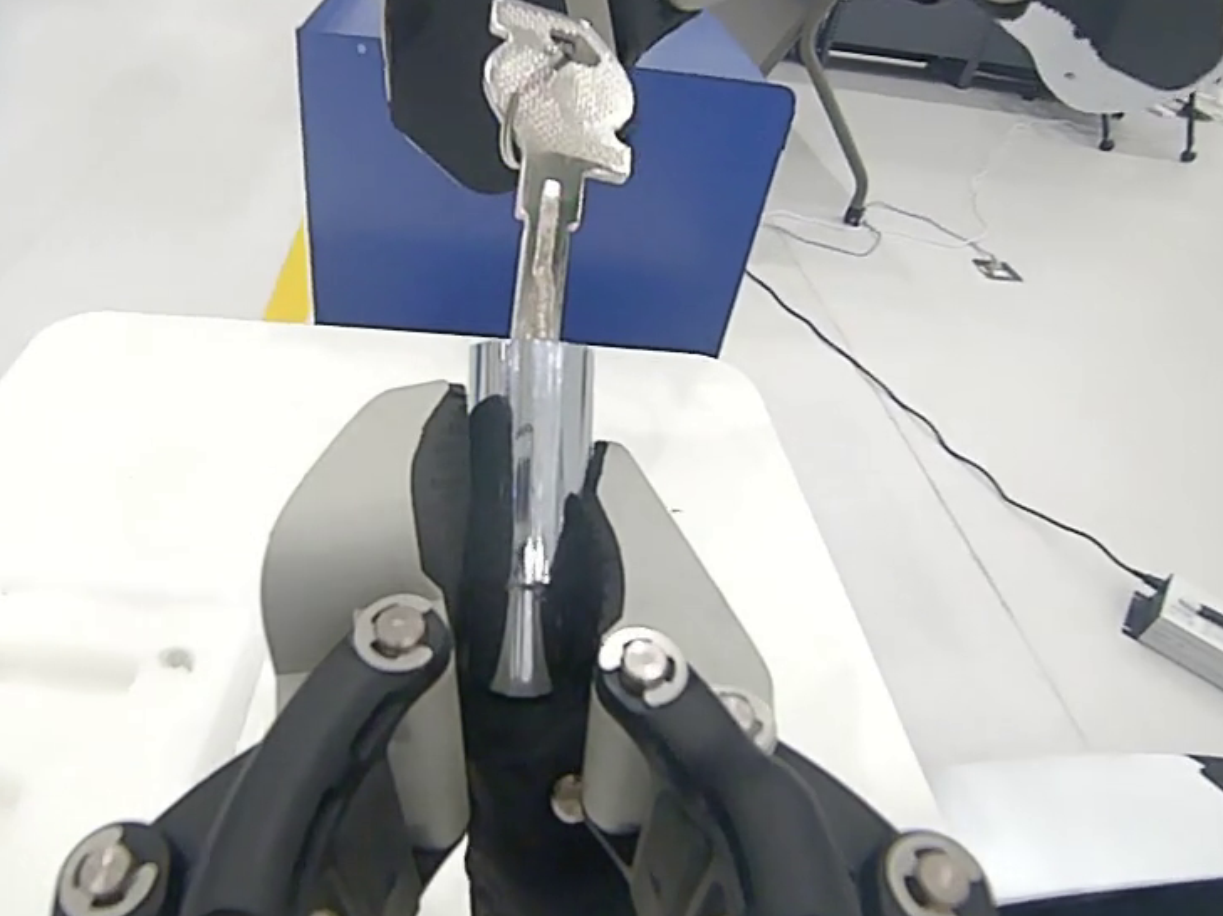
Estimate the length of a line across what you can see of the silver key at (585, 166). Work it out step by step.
Actual span ≈ 1.8 cm
Endpoints: (509, 166), (629, 166)
Apparent span = 629 - 509 = 120 px
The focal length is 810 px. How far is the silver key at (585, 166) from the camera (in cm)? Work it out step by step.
Depth = focal length × actual span / apparent span = 810 × 1.8 / 120 = 12.2 cm
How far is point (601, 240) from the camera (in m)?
0.72
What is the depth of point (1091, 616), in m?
1.38
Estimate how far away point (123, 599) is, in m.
0.42
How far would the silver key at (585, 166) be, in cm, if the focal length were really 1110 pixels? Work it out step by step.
Depth = focal length × actual span / apparent span = 1110 × 1.8 / 120 = 16.6 cm
